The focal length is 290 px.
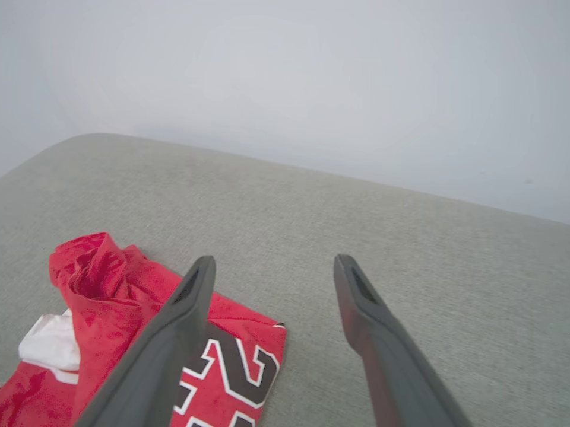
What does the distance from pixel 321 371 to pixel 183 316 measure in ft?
0.559

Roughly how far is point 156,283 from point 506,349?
0.273 meters

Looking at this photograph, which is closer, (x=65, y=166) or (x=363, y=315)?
(x=363, y=315)

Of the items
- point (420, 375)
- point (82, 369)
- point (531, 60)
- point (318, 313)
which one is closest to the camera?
point (420, 375)

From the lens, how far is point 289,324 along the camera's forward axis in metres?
0.235

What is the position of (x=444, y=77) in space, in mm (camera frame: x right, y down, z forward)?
(218, -186, 405)

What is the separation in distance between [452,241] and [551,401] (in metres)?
0.137

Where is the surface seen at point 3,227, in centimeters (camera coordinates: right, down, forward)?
(-37.0, 1.9, 35.0)

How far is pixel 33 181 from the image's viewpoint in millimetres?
414

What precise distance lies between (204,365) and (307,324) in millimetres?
88

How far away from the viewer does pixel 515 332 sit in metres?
0.226

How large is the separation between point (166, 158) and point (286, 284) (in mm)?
280

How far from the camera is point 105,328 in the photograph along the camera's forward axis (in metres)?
0.183

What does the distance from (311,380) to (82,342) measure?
0.523 feet

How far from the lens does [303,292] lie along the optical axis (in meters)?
0.253

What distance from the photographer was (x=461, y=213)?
31.3 centimetres

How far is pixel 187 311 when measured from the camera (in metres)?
0.079

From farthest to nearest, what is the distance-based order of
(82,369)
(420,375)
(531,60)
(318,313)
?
(531,60) → (318,313) → (82,369) → (420,375)

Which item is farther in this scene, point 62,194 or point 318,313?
point 62,194

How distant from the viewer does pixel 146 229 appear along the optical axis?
0.322 m

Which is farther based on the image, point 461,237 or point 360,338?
point 461,237

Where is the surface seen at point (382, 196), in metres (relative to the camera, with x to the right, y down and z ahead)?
(0.109, -0.019, 0.335)

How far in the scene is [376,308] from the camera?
0.269 feet
